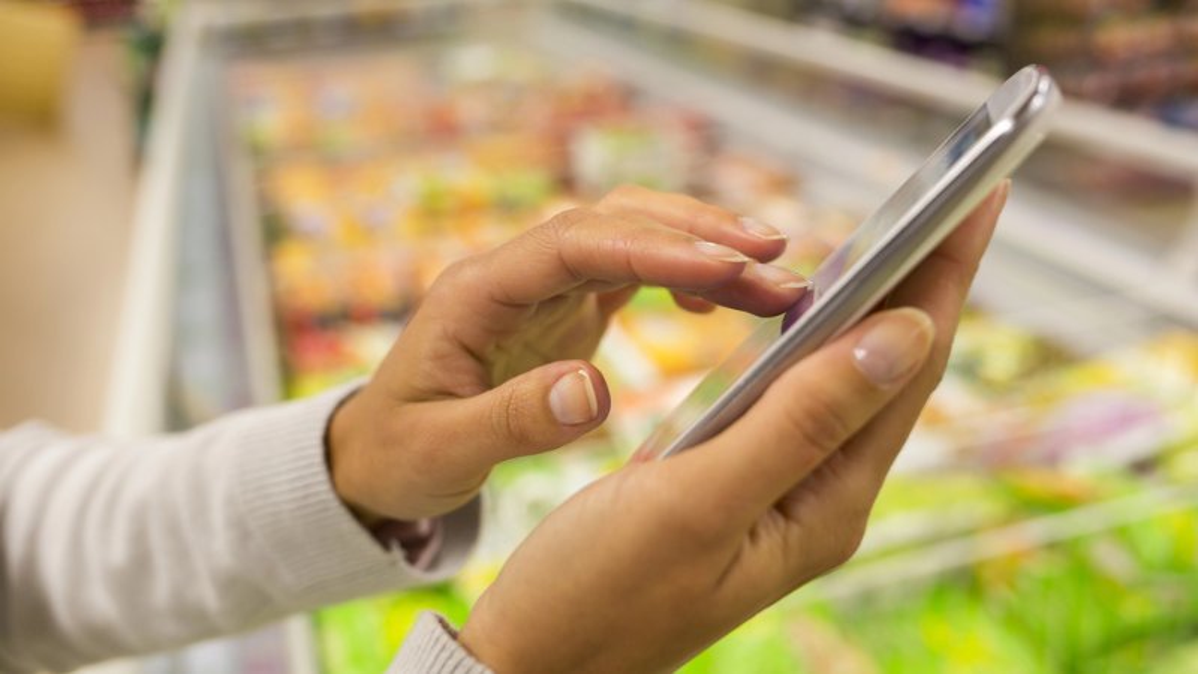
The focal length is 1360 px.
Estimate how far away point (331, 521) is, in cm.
43.8
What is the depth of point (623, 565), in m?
0.31
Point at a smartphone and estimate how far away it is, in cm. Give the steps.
Pixel: (870, 258)
Edges: (634, 459), (1053, 84)
Apparent size = √((1053 - 634)² + (459 - 84)²) = 562 px
Real size ≈ 12.3 cm
Distance from the camera = focal length · real size / apparent size = 1360 · 12.3 / 562 = 29.8 cm
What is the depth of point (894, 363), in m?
0.29
